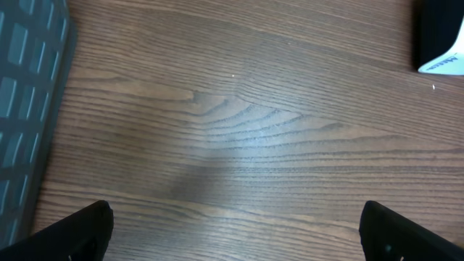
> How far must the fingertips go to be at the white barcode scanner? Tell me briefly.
Around 34.3 centimeters, I'd say.
